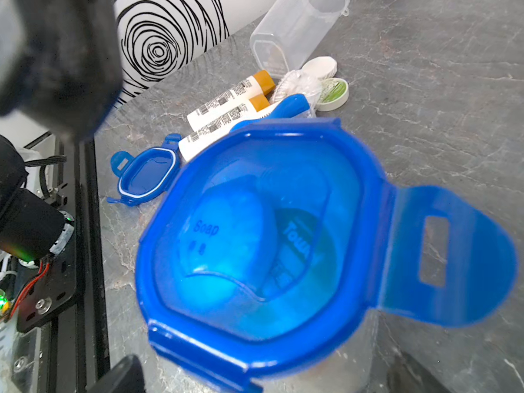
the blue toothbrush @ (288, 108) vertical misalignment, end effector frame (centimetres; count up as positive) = +3.2
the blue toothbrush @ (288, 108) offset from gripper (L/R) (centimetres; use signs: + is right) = +2.2
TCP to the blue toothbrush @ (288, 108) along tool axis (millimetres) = 264
